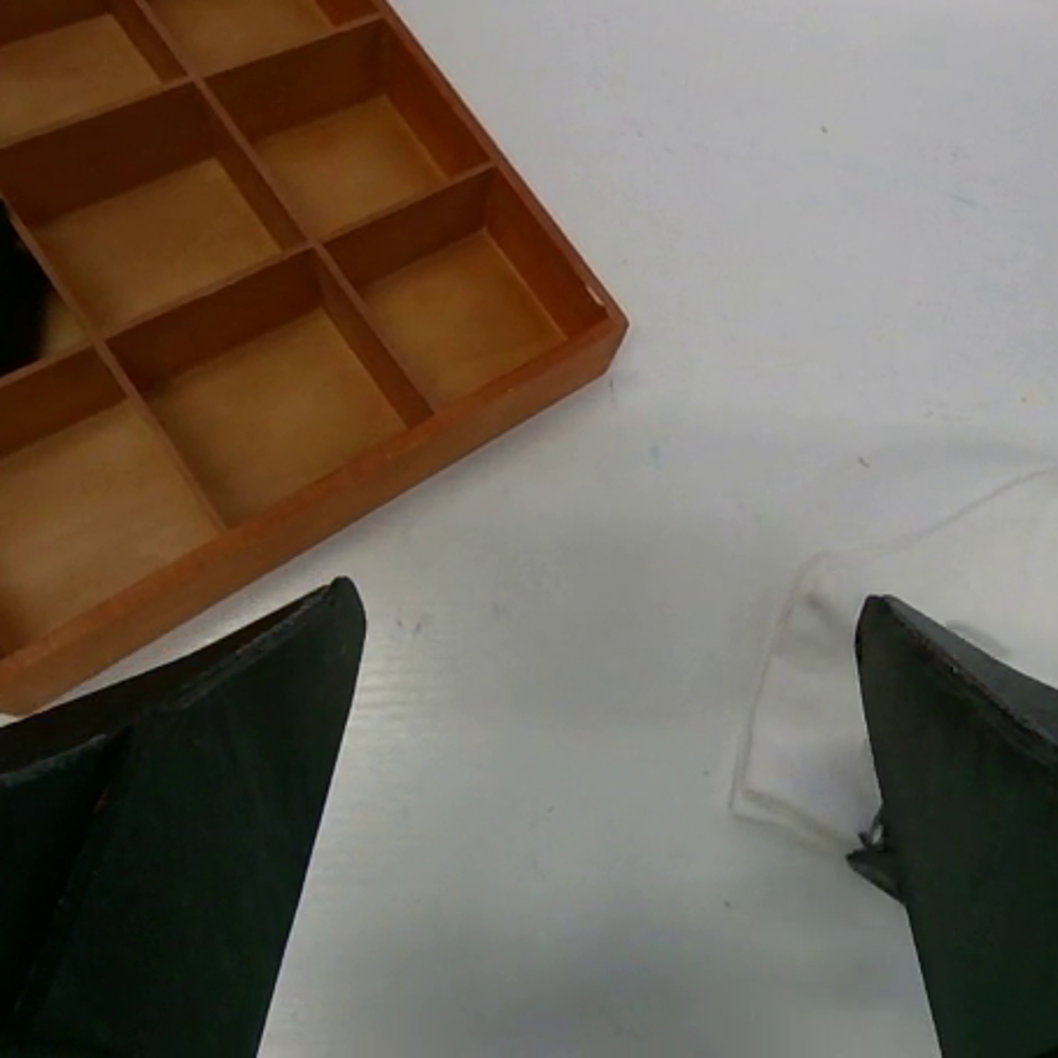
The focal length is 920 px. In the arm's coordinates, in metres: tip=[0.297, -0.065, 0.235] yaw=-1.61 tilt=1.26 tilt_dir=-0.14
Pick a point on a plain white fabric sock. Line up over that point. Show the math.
Plain white fabric sock: pixel (1033, 567)
Where the gripper would land: (467, 750)
Offset right in the image ≈ 0.265 m
Offset up in the image ≈ 0.096 m
Image right, in the arm's axes = (cos(yaw), sin(yaw)) = (cos(-1.61), sin(-1.61)) = (-0.039, -0.999)
Image up, in the arm's axes = (-sin(yaw), cos(yaw)) = (0.999, -0.039)
Move = offset right × image right + offset up × image up = 0.265 × (-0.039, -0.999) + 0.096 × (0.999, -0.039) = (0.086, -0.268) m
Goal = tip + move = (0.297, -0.065) + (0.086, -0.268) = (0.383, -0.333) m
Distance to move = √(0.086² + (-0.268)²) = 0.281 m
Already lined up (within 0.02 m)? 0.281 ≥ 0.02, so no
